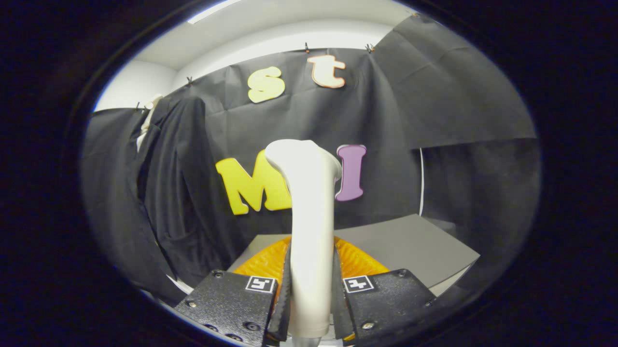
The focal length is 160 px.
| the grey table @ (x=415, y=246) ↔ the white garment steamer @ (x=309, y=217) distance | 31 cm. |
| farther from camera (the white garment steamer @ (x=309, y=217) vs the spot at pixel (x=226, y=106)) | The spot at pixel (x=226, y=106). |
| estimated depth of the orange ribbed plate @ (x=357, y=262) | 9 cm. |
